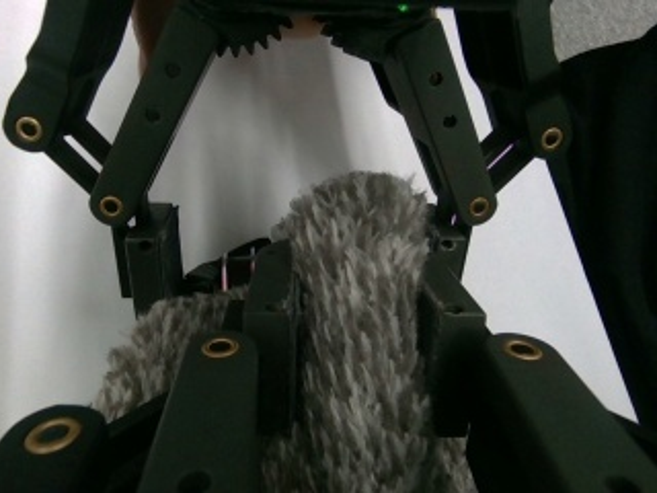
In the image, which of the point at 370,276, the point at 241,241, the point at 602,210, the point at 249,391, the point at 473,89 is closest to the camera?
the point at 249,391

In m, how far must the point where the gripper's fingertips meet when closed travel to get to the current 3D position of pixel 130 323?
0.082

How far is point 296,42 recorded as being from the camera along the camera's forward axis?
19.2 centimetres

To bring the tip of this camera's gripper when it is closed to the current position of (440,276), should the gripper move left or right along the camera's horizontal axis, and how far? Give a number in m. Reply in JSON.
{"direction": "right", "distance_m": 0.017}

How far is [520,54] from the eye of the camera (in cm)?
9.4

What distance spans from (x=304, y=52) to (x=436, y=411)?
163 millimetres

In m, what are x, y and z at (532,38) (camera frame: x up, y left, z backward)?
(0.043, -0.042, -0.093)

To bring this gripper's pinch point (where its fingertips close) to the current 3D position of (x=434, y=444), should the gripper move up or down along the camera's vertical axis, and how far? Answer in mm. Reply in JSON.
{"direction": "down", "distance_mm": 25}

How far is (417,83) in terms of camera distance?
0.102m

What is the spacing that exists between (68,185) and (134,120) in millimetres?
79

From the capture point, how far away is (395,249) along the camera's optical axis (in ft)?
0.270

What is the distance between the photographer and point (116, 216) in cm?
10.5

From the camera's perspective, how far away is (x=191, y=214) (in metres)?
0.163

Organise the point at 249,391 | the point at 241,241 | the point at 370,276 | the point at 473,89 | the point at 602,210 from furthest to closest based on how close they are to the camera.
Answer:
1. the point at 602,210
2. the point at 473,89
3. the point at 241,241
4. the point at 370,276
5. the point at 249,391

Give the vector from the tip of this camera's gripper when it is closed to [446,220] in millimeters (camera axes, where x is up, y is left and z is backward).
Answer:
(14, -28, -6)

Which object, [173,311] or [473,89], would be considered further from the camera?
[473,89]

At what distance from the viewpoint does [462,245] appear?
0.388 feet

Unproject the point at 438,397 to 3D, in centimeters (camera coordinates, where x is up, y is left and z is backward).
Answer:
(-2.5, -1.8, -7.4)

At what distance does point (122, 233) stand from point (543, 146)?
10.4 cm

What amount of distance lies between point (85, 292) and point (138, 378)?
0.082 m

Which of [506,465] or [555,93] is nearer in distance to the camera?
[506,465]

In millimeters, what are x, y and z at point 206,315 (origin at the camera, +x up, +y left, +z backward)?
(-14, 25, -89)

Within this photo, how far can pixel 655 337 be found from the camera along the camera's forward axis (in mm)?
237

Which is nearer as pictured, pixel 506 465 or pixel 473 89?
pixel 506 465

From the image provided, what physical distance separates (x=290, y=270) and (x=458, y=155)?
54 millimetres

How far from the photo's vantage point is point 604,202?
0.275 m

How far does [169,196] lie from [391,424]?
125mm
